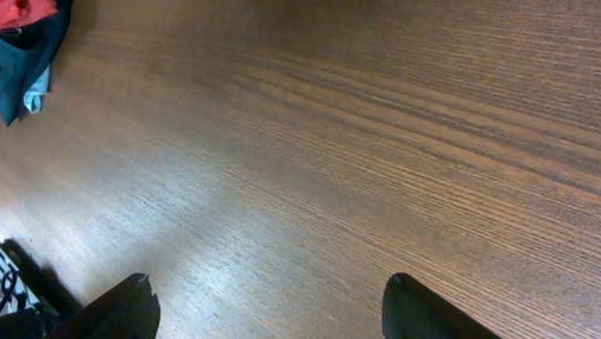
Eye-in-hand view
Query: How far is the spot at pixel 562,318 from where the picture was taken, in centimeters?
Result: 20.9
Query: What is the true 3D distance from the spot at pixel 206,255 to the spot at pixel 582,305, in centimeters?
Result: 26.3
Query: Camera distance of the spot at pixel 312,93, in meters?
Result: 0.279
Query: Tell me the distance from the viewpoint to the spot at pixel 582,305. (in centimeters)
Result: 20.5
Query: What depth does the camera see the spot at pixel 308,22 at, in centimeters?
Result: 27.9
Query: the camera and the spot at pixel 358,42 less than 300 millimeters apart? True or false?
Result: true
